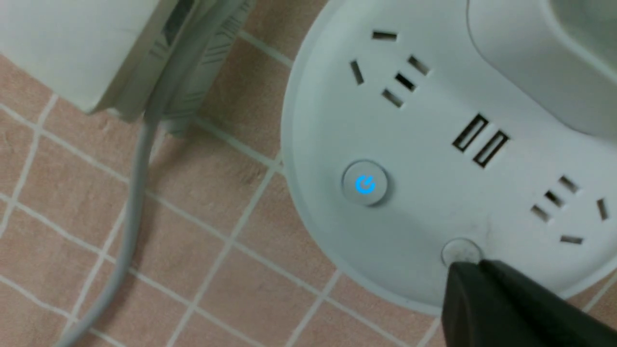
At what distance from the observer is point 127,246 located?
201 millimetres

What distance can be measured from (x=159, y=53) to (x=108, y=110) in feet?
0.095

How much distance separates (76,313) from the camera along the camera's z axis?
0.215 meters

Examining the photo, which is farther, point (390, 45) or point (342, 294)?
point (342, 294)

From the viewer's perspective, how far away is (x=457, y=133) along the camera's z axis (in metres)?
0.150

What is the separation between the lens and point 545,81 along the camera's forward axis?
117 mm

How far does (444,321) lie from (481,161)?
0.189 feet

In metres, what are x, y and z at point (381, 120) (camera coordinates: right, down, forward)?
(0.025, -0.020, 0.151)

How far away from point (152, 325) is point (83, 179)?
7.7 centimetres

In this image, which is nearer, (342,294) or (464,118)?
(464,118)

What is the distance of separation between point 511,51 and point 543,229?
0.230 feet

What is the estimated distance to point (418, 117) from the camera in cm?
15.0

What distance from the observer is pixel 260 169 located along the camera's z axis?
7.44 inches

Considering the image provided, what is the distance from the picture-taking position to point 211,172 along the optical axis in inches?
7.53

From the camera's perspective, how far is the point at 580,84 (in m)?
0.104

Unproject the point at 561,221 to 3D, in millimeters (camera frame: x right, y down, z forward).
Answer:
(88, 15, 153)

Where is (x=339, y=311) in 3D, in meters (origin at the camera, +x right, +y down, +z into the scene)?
(0.014, 0.061, 0.202)

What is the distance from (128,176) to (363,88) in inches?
4.43

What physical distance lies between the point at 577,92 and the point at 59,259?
218mm

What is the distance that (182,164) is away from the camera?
19.2 centimetres
